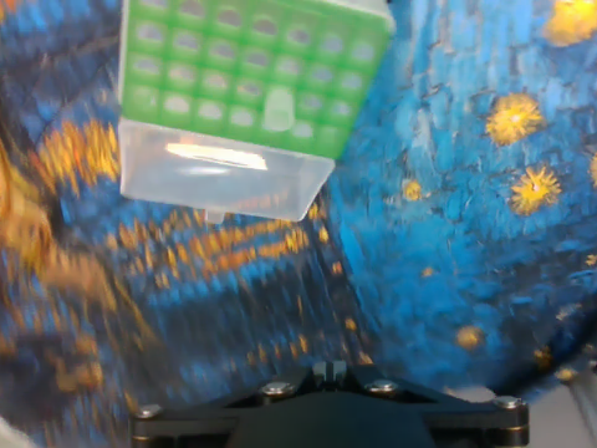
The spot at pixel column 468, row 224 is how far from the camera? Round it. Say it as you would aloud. fifty-six centimetres
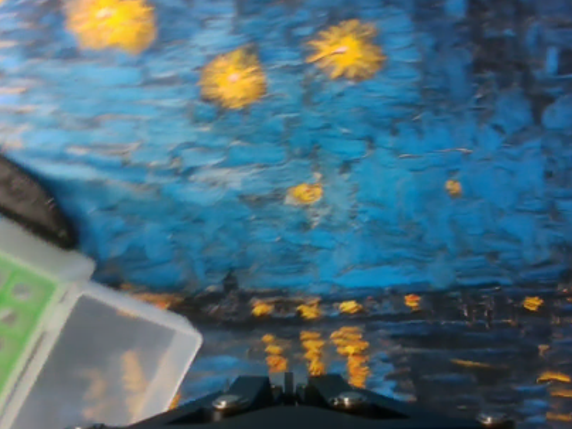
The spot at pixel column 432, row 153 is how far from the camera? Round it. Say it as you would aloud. fifty-three centimetres
